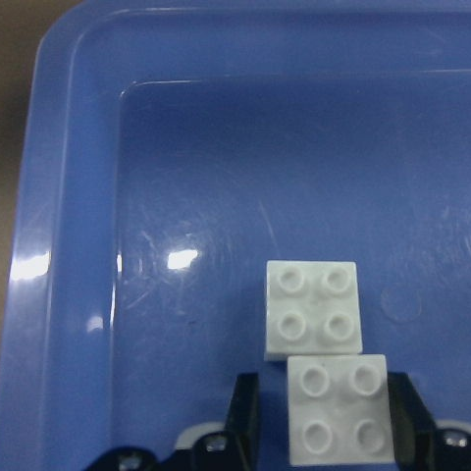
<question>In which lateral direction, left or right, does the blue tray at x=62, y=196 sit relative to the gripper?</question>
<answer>left</answer>
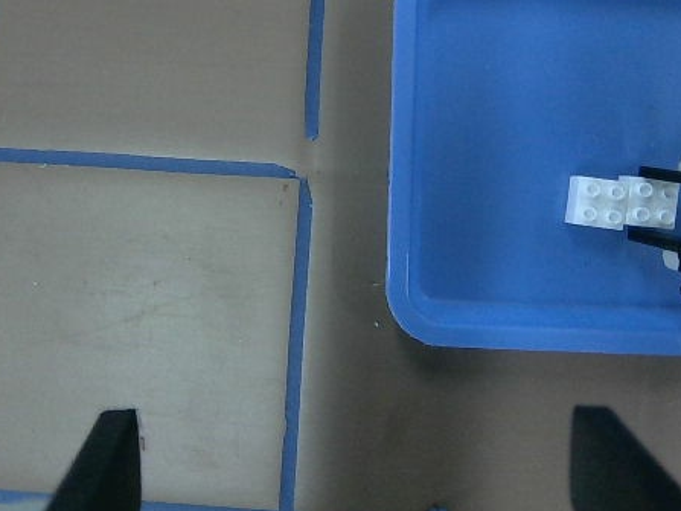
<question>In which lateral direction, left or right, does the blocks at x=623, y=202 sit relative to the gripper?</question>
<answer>right</answer>
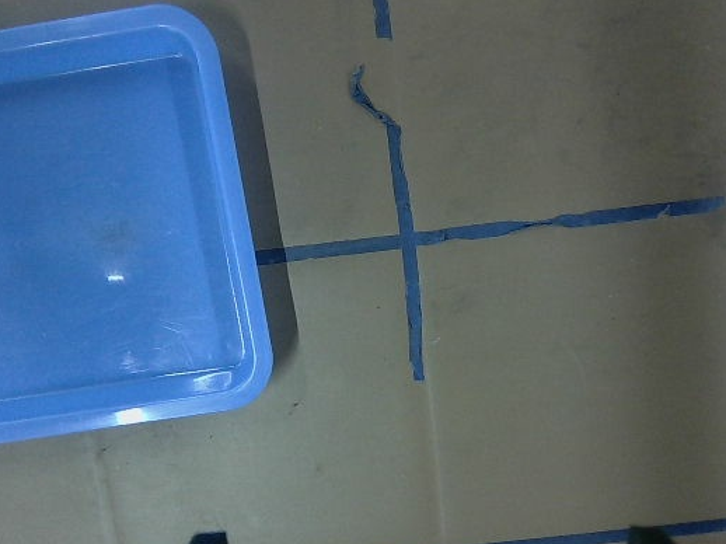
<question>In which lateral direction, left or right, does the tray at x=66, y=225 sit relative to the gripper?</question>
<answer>left</answer>
